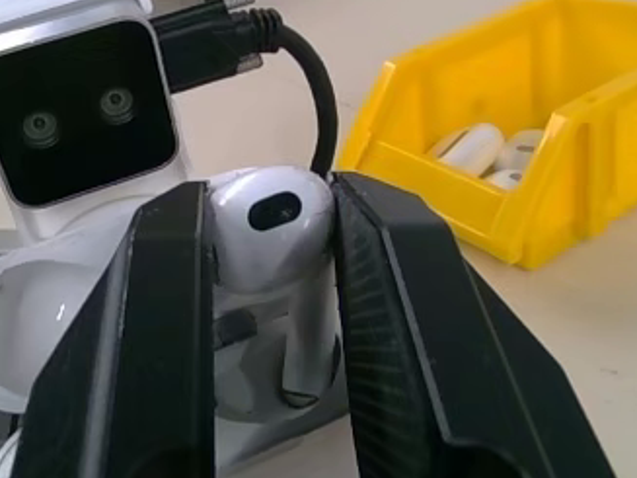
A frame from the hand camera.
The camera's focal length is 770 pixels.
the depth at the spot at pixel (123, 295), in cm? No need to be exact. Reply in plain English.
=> The distance between the lens and the spot at pixel (123, 295) is 7 centimeters.
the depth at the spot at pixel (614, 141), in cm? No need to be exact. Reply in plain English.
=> The distance between the lens and the spot at pixel (614, 141) is 36 centimeters.
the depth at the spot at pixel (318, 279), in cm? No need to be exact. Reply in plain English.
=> The distance between the lens and the spot at pixel (318, 279) is 10 centimeters.
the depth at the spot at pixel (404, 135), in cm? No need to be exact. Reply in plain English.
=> The distance between the lens and the spot at pixel (404, 135) is 43 centimeters.
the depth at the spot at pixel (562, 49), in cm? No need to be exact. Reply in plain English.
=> The distance between the lens and the spot at pixel (562, 49) is 48 centimeters.
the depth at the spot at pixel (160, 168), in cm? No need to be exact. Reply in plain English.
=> The distance between the lens and the spot at pixel (160, 168) is 18 centimeters.
